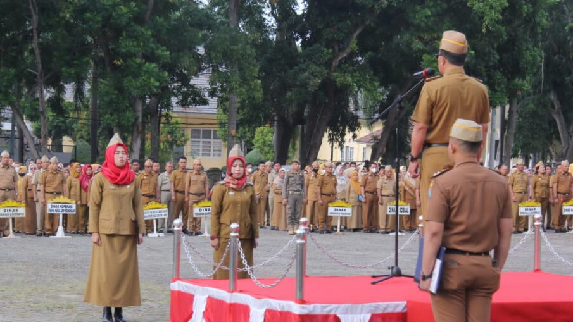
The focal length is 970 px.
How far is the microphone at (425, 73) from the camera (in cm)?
836.7
